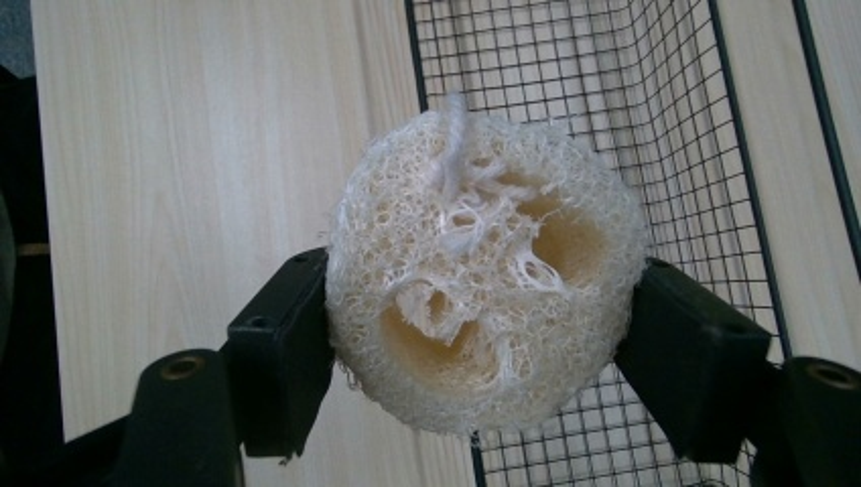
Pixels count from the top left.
### Please work out how wide the pale round loofah sponge at (488,248) is. Give it in inches. Leave out the unit.
2.0

